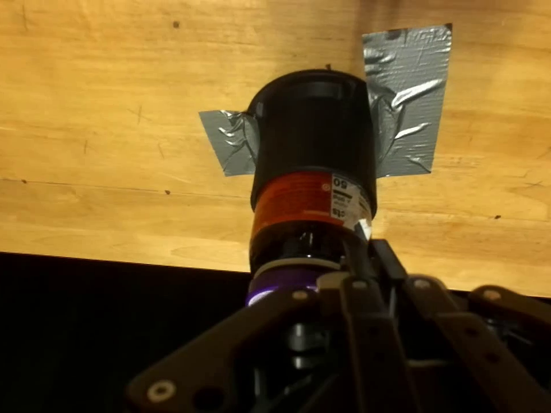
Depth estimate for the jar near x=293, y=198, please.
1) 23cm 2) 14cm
1
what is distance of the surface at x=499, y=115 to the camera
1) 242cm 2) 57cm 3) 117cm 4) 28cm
4
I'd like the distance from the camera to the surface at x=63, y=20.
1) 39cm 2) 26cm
2
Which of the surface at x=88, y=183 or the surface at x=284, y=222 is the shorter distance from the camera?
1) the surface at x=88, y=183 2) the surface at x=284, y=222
2
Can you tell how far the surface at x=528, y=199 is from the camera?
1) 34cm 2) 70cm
1
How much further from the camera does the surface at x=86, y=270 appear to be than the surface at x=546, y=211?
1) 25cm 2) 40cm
2
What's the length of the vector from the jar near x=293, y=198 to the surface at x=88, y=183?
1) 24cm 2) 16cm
1
